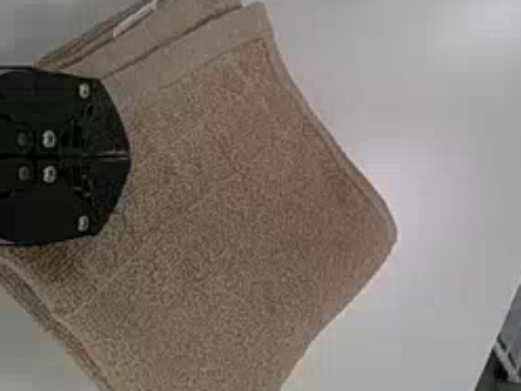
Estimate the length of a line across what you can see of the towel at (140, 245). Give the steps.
Physical size ≈ 16.6 cm
Edges: (51, 331), (299, 94)
Apparent size = √((299 - 51)² + (331 - 94)²) = 343 px
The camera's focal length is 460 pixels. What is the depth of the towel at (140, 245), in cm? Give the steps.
Depth = focal length × physical size / apparent size = 460 × 16.6 / 343 = 22.3 cm
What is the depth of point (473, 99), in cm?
42.6
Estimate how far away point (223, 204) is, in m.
0.22
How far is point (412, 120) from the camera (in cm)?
37.0
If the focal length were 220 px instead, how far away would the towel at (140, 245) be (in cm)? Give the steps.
Depth = focal length × physical size / apparent size = 220 × 16.6 / 343 = 10.6 cm
